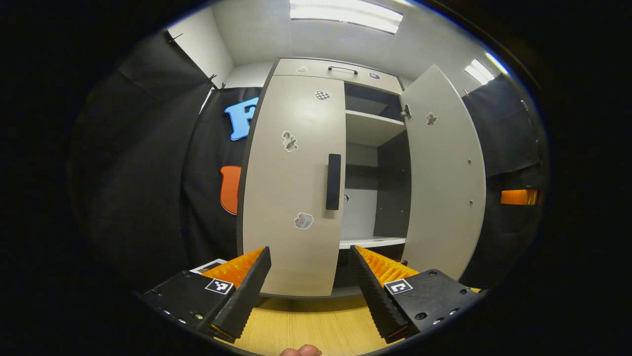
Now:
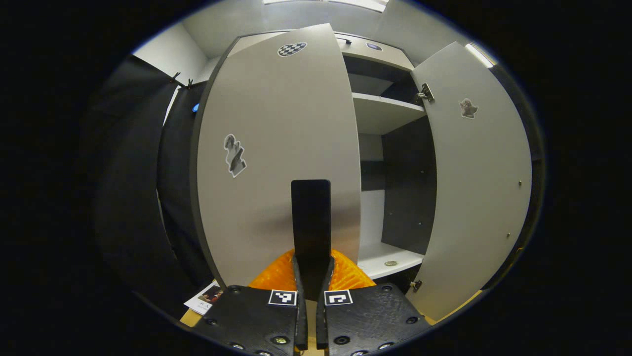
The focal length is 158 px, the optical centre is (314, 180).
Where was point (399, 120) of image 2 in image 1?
[388, 134]
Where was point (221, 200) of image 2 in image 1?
[277, 163]
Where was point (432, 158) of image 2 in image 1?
[407, 159]
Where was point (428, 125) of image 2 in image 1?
[406, 137]
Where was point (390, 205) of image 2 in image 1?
[381, 202]
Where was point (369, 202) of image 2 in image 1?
[364, 198]
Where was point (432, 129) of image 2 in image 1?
[409, 139]
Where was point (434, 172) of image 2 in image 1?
[408, 169]
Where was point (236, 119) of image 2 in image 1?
[291, 122]
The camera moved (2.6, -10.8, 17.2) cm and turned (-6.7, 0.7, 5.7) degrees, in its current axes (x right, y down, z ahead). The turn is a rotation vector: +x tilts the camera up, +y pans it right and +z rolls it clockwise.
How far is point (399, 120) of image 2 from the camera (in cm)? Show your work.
Match in image 1: (388, 134)
Lens distortion: too large to triangulate
Estimated depth ≈ 37.7 cm
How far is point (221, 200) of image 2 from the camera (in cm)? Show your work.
Match in image 1: (277, 163)
Lens distortion: too large to triangulate
Estimated depth ≈ 18.4 cm
